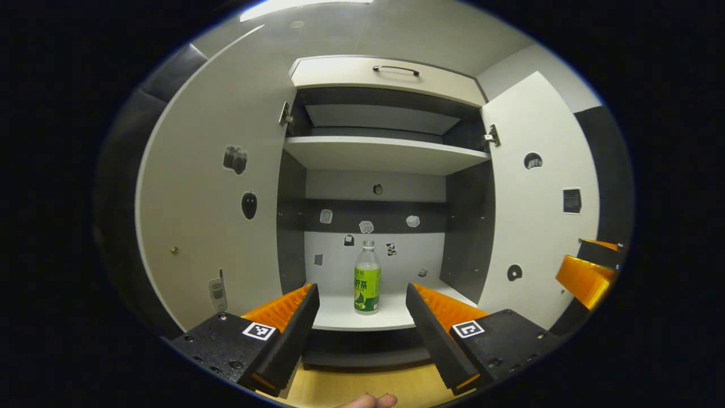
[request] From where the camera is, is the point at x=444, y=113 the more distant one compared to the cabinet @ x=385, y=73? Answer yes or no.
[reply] Yes
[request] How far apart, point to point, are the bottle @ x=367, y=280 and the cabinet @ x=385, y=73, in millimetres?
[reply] 538 millimetres
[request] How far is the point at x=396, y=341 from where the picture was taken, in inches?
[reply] 16.3 inches
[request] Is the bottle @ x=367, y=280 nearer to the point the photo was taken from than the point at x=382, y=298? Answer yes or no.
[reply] Yes
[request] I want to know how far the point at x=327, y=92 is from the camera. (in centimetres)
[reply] 33.4 centimetres
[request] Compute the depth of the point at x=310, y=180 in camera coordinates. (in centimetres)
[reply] 56.0 centimetres
